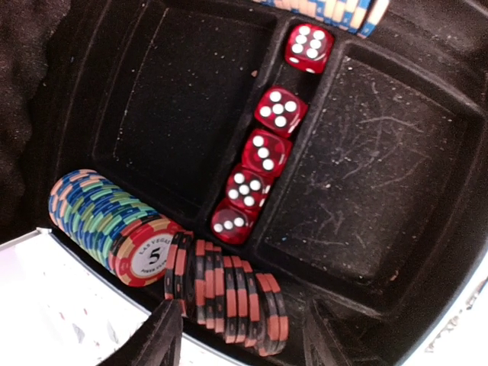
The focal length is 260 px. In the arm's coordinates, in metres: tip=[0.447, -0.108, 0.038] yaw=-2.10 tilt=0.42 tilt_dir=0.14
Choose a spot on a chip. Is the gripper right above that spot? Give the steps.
Chip: at (242, 309)
Where the gripper would land: (242, 310)
Gap right in the picture ≈ 0.002 m
Gap up in the picture ≈ 0.007 m
Picture right, in the arm's axes = (cos(yaw), sin(yaw)) = (cos(-2.10), sin(-2.10)) = (-0.505, -0.863)
Picture up, in the arm's axes = (-sin(yaw), cos(yaw)) = (0.863, -0.505)
Move = gap right · picture right + gap up · picture up = 0.002 · (-0.505, -0.863) + 0.007 · (0.863, -0.505) = (0.005, -0.005) m
Goal = tip + move = (0.447, -0.108) + (0.005, -0.005) = (0.452, -0.113) m
Length of the move = √(0.005² + (-0.005)²) = 0.007 m
Lined up (within 0.02 m)? 0.007 < 0.02, so yes
